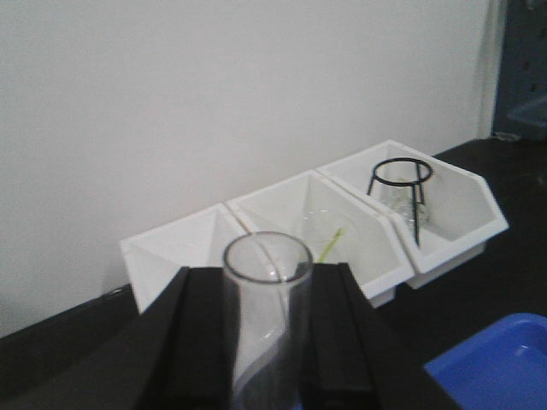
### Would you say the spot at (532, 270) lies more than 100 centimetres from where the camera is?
No.

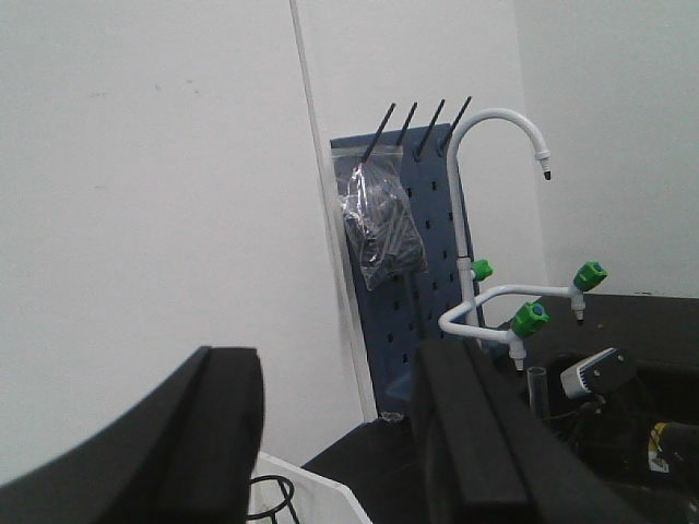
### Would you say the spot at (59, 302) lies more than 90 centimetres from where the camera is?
No.

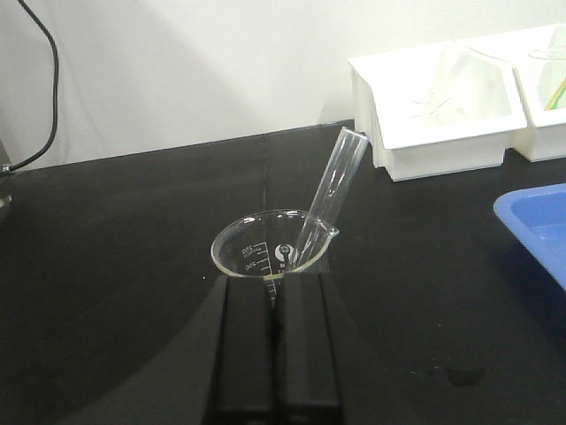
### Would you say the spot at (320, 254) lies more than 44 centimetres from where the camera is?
No.

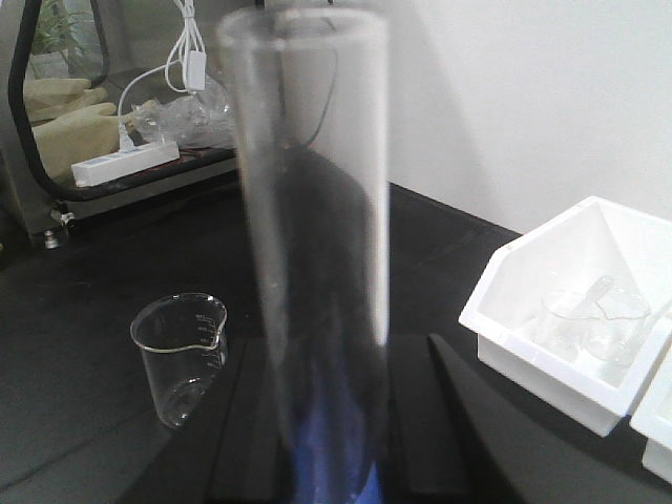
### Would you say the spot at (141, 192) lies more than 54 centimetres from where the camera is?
Yes.

